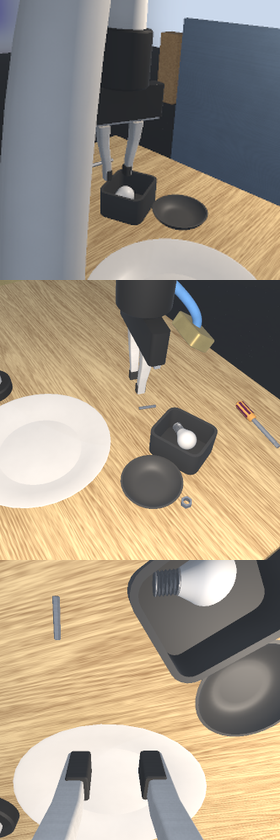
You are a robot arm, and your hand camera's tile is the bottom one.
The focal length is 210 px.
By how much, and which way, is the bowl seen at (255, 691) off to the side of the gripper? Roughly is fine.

Right: 14 cm

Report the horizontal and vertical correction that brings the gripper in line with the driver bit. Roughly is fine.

Left: 5 cm, up: 5 cm

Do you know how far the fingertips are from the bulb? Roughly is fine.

Approx. 13 cm

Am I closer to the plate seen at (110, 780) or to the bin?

The bin

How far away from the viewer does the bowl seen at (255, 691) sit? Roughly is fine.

Approx. 21 cm

